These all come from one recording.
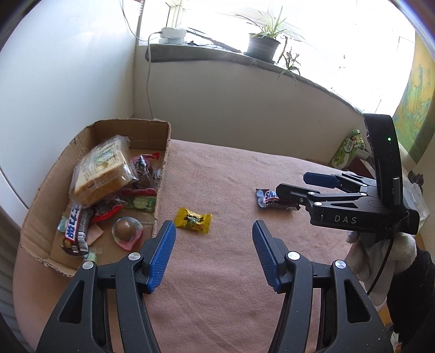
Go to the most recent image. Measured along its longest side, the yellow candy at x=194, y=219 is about 4.8 cm.
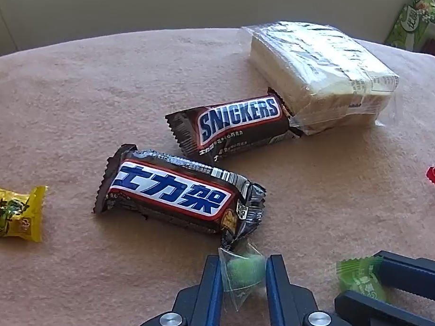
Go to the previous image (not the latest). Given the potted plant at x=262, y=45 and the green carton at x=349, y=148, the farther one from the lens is the green carton.
